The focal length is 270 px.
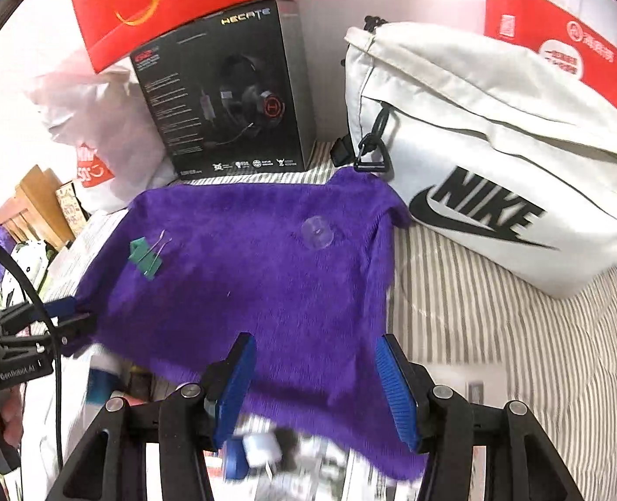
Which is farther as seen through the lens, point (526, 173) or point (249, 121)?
point (249, 121)

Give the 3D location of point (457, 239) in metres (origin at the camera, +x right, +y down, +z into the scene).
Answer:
(0.142, -0.013, 0.229)

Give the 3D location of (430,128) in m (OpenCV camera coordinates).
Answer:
(0.098, -0.102, 0.188)

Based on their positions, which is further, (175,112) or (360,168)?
(175,112)

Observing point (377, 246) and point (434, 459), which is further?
point (377, 246)

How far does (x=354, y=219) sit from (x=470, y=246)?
4.63 inches

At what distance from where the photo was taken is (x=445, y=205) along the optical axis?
8.27 inches

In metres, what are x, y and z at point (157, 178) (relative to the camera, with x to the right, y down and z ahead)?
(-0.247, -0.122, 0.382)

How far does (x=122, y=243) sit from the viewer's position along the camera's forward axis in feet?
0.964

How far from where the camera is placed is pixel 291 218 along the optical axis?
0.283 meters

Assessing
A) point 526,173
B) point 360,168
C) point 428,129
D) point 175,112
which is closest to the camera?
point 526,173

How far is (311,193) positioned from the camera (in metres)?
0.270

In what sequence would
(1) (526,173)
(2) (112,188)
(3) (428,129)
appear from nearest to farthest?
(1) (526,173) → (3) (428,129) → (2) (112,188)

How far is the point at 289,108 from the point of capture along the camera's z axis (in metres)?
0.286

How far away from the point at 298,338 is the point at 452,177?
179mm

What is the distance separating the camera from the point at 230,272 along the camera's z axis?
25.4 centimetres

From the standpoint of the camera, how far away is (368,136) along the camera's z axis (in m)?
0.212

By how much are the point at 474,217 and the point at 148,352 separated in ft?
1.028

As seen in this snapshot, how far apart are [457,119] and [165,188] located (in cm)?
34.9

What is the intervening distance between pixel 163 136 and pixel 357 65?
291mm

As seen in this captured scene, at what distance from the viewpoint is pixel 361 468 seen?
0.440 ft

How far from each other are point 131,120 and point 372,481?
1.587ft

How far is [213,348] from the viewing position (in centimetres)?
20.6
